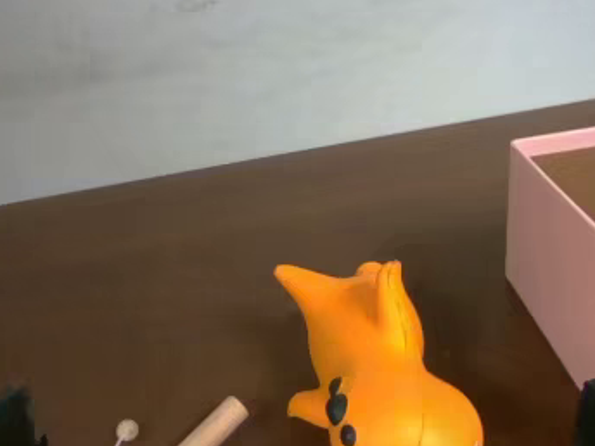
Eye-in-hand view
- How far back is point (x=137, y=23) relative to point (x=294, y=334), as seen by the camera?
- About 18.7 cm.
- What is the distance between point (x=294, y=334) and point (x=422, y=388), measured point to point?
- About 14.2 cm.
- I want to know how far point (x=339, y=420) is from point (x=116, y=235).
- About 35.4 cm.
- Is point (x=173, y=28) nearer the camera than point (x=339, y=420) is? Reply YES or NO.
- NO.
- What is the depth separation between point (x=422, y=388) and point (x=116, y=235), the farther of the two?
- About 28.7 cm.
